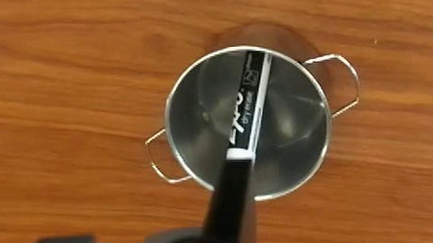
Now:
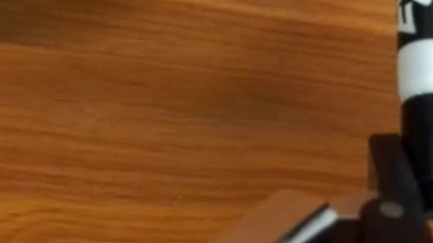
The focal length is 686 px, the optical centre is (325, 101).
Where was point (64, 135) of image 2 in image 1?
[302, 228]
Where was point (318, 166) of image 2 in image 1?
out of view
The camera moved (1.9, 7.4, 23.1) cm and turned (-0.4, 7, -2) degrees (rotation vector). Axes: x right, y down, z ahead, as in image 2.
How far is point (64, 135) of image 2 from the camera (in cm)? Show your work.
Match in image 1: (302, 228)
Lens distortion: small
With the camera's turn undone = (302, 228) rotated by (0.4, -7, 2) degrees = (213, 222)
Disparity in x = 213 - 64 = 149 px
Pixels from centre = 213 - 325 = -112 px
Depth = (focal length * move right - pixels from centre * move ahead) / disparity = (686 * 1.9 - (-112) * 23.1) / 149 = (1303.4 - (-2587.2)) / 149 = 3890.6 / 149 = 26.1 cm
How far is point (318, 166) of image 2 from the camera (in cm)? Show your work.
Match in image 1: out of view, so can't triangulate
Estimated depth: about 26.8 cm
